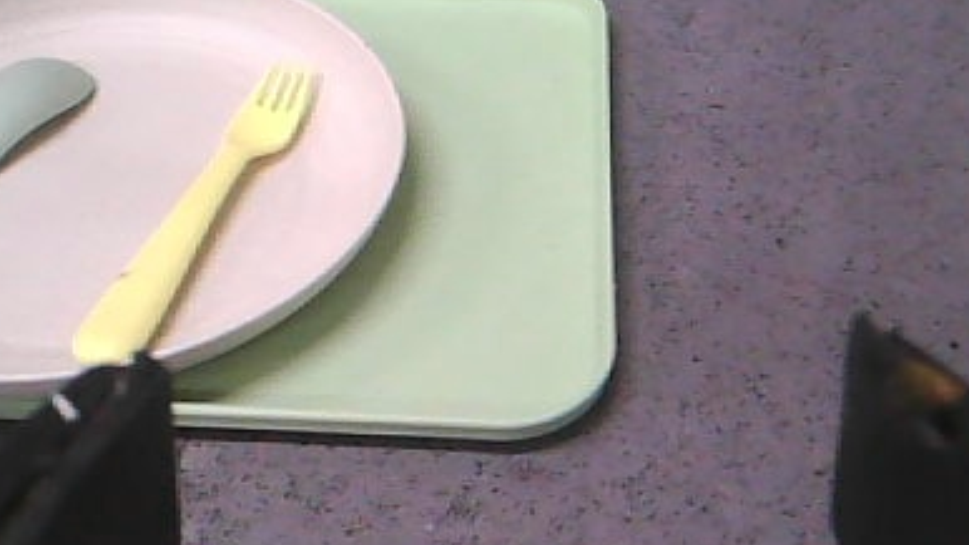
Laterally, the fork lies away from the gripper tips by twelve centimetres left.
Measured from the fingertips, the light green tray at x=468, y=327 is twenty-nine centimetres away.
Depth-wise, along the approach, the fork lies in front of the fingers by twenty-five centimetres.
